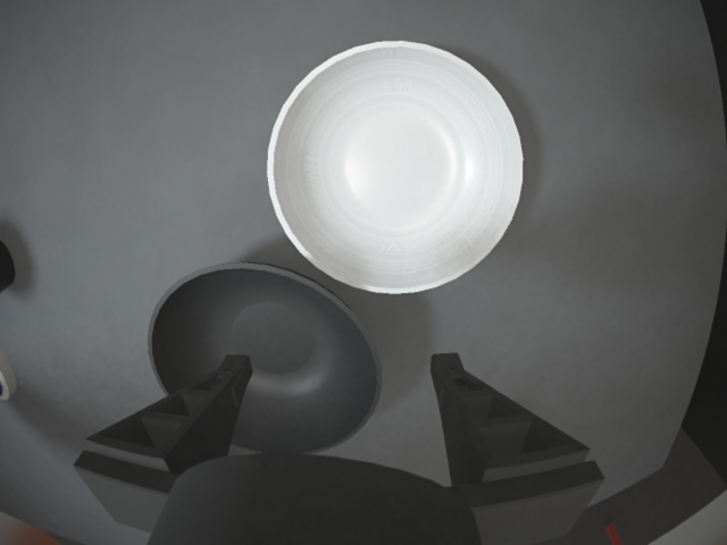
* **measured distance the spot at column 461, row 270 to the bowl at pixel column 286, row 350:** 13 cm.
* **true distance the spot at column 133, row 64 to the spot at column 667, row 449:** 73 cm.
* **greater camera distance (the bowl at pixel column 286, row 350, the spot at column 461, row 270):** The bowl at pixel column 286, row 350.
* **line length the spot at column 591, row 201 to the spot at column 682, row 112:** 12 cm.
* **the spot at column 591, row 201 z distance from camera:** 20 cm.
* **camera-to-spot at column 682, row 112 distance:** 18 cm.
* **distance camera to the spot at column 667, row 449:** 33 cm.
